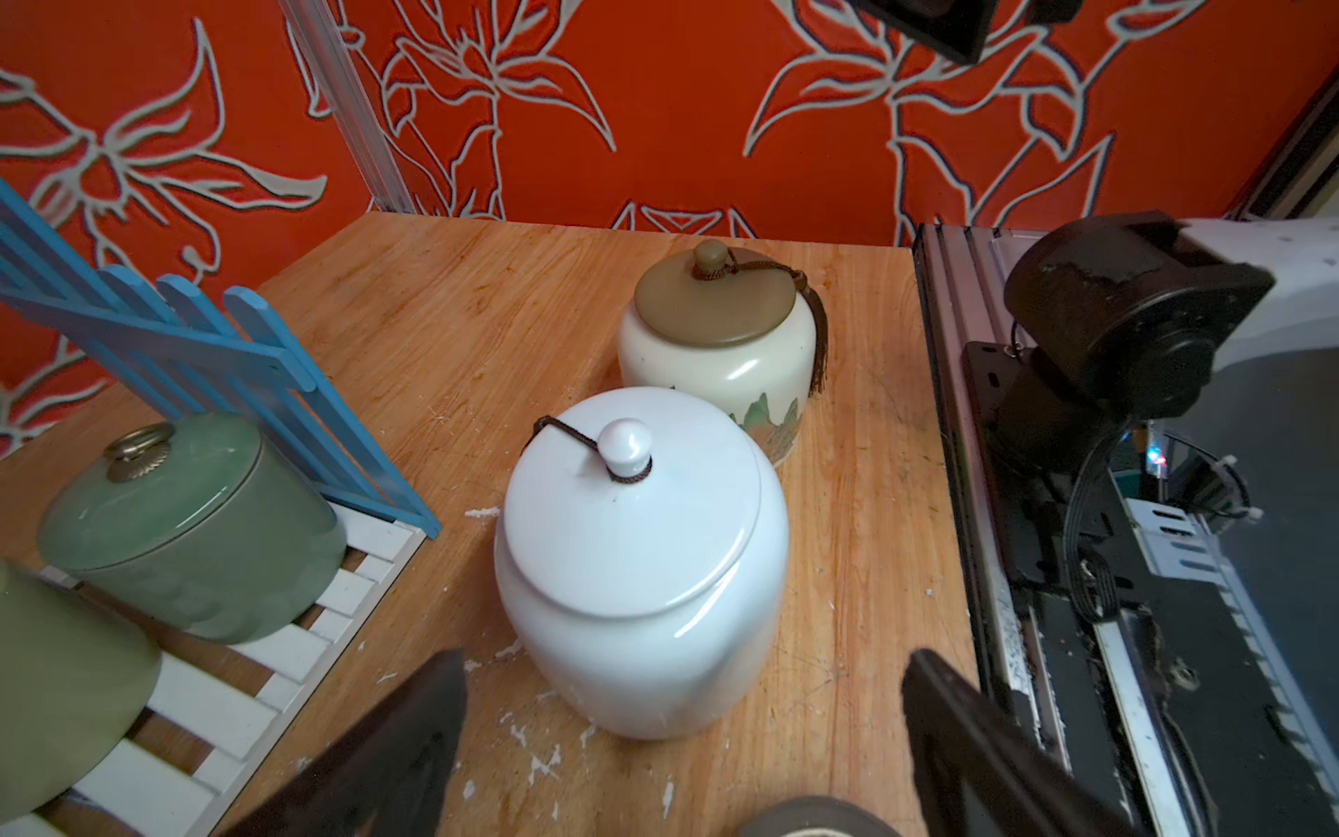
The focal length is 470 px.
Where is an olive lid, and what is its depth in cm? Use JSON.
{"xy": [727, 309], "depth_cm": 26.5}
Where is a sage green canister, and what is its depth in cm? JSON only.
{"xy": [192, 524], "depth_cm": 19.9}
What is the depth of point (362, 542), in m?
0.282
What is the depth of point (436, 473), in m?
0.337
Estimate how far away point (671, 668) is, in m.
0.158
